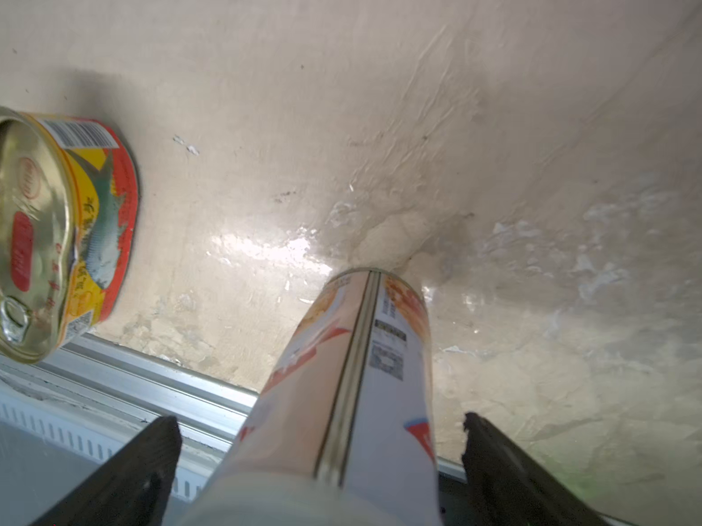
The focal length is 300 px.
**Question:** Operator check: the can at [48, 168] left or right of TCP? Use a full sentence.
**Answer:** Aligning the TCP with the can at [48, 168] requires a shift to the left.

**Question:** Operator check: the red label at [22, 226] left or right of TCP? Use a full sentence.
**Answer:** Aligning the TCP with the red label at [22, 226] requires a shift to the left.

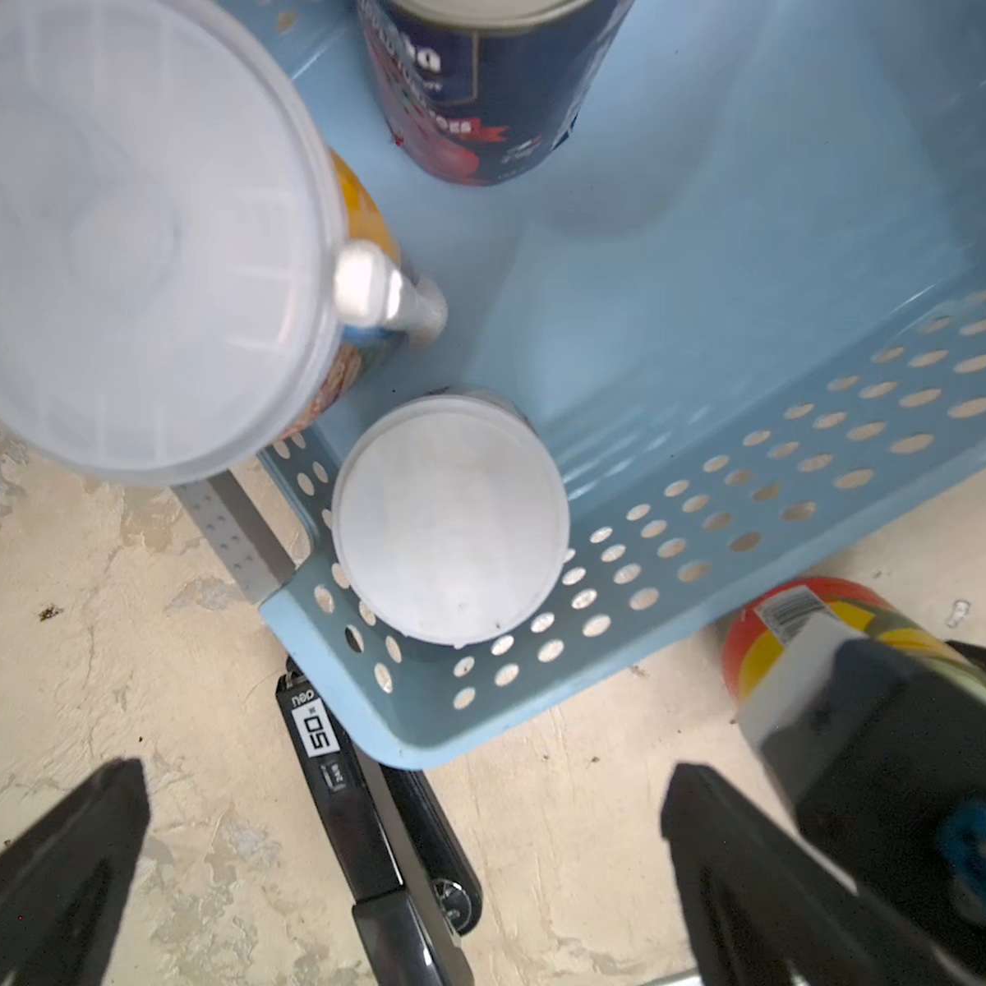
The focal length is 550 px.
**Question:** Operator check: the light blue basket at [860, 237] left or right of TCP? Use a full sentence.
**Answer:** Aligning the TCP with the light blue basket requires a shift to the right.

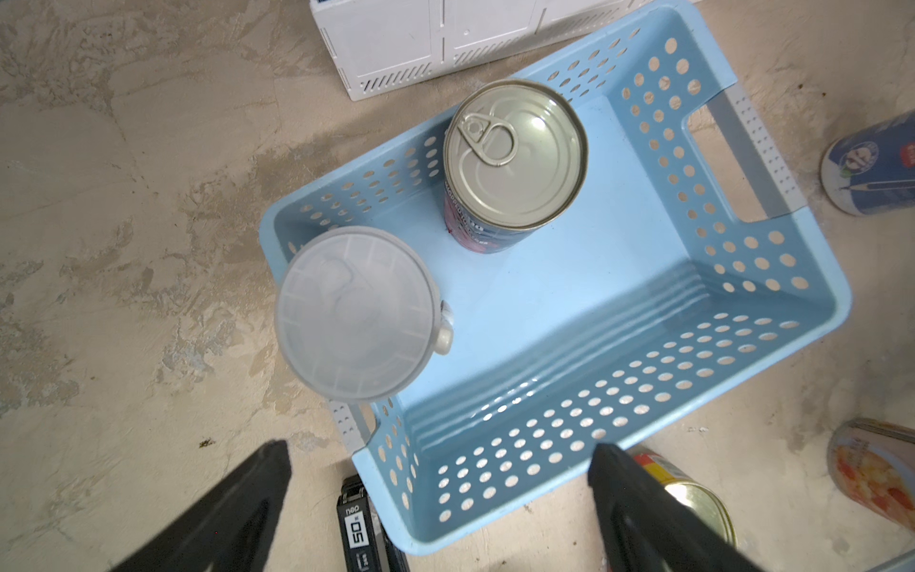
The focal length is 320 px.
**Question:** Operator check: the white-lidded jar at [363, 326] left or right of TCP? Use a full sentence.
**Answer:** Aligning the TCP with the white-lidded jar at [363, 326] requires a shift to the left.

